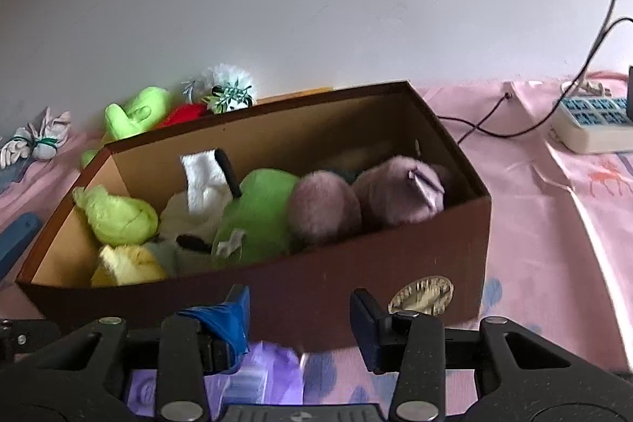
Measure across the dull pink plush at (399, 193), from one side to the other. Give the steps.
Actual span ≈ 3.5 cm
Opposite edges: (389, 159), (409, 223)
Apparent span = √((409 - 389)² + (223 - 159)²) = 67 px
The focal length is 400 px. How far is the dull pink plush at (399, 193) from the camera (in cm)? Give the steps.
Distance from the camera = focal length · actual span / apparent span = 400 · 3.5 / 67 = 20.9 cm
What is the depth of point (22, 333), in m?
0.148
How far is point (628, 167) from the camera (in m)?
0.343
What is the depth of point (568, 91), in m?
0.454
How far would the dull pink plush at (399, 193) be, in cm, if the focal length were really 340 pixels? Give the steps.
Distance from the camera = focal length · actual span / apparent span = 340 · 3.5 / 67 = 17.8 cm
